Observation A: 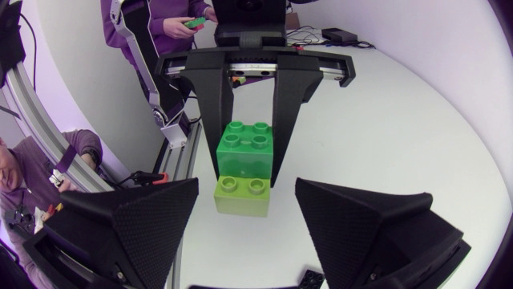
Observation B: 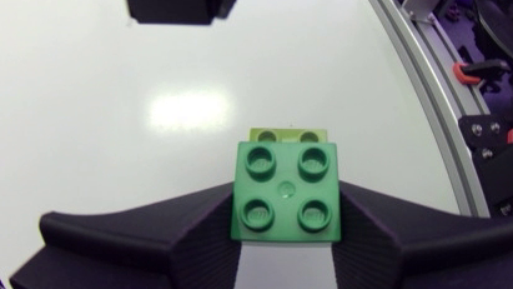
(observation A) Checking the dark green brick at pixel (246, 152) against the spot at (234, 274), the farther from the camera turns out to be the spot at (234, 274).
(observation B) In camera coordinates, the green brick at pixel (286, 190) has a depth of 9 cm.
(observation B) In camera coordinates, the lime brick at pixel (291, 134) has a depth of 11 cm.
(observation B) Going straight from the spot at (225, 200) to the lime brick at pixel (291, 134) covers 4 cm.
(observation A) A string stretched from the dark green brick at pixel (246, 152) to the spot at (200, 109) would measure 4 cm.
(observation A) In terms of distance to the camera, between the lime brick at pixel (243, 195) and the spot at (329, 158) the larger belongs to the spot at (329, 158).
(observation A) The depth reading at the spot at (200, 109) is 11 cm.
